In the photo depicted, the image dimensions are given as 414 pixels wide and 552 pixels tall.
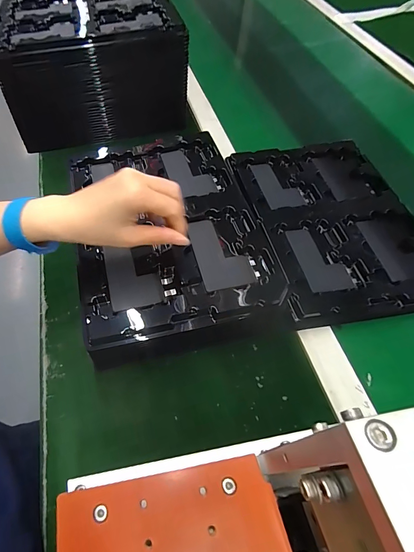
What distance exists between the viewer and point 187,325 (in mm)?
333

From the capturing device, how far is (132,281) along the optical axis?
35.0cm

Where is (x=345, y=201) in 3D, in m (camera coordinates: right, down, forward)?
(0.190, -0.109, 0.508)

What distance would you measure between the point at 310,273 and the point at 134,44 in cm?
41.8

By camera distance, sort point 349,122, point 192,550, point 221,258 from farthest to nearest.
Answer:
point 349,122 → point 221,258 → point 192,550

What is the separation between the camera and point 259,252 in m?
0.379

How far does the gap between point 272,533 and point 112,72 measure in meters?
0.581

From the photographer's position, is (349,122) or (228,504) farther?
(349,122)

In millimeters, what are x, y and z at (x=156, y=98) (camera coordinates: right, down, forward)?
(-90, -309, 548)

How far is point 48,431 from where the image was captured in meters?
0.328

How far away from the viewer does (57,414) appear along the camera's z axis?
1.105 feet

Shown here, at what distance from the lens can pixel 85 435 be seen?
1.084 ft

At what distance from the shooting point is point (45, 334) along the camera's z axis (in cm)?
38.1

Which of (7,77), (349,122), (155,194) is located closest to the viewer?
(155,194)

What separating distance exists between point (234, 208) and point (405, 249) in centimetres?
23.2

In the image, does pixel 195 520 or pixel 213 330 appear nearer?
pixel 195 520

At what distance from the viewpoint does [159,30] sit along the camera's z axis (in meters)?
0.464

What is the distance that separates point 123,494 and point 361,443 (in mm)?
170

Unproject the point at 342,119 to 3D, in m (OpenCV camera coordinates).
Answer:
(0.260, -0.315, 0.697)

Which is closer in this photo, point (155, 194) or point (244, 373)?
point (155, 194)

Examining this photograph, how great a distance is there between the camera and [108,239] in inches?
11.69

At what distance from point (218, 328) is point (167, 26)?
439mm

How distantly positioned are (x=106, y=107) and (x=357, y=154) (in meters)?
0.417
